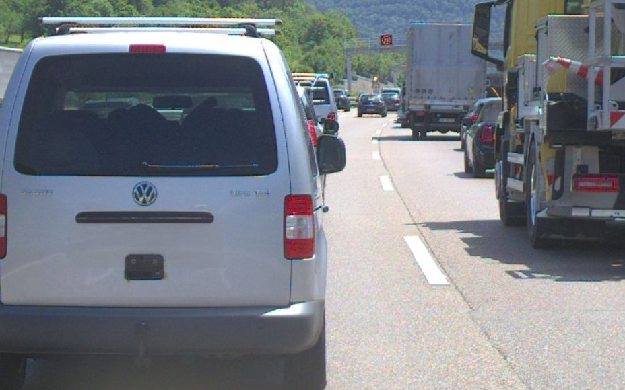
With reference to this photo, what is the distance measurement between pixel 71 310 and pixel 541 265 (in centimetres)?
1009

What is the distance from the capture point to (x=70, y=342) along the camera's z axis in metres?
10.5

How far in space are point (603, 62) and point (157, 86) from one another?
27.9 ft

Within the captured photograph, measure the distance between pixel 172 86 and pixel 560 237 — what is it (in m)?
9.51

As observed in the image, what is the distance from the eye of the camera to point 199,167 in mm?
10633

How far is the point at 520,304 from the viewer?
16588 millimetres

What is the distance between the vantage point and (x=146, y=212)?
1055 centimetres

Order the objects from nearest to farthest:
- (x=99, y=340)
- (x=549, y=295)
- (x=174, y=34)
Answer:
(x=99, y=340), (x=174, y=34), (x=549, y=295)

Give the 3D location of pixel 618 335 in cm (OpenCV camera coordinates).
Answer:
(194, 88, 1467)

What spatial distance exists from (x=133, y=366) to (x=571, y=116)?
35.3 ft

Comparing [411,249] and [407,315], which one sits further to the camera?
[411,249]

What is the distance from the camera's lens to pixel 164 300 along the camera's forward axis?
34.7ft

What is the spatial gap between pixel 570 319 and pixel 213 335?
5.42 m

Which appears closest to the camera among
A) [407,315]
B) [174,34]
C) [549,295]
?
[174,34]

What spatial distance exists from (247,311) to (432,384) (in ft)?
6.43

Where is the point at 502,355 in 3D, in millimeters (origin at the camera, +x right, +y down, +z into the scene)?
(1097, 921, 13387)

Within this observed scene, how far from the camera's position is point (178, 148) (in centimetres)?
1077

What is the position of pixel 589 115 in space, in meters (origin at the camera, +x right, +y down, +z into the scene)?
(2.50, -0.72, 20.80)

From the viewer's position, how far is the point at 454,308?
16.2 metres

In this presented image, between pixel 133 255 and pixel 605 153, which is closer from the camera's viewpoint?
pixel 133 255

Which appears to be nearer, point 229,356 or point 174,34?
point 229,356

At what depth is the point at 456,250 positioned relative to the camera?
22.2m

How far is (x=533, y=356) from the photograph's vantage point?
13.4 meters
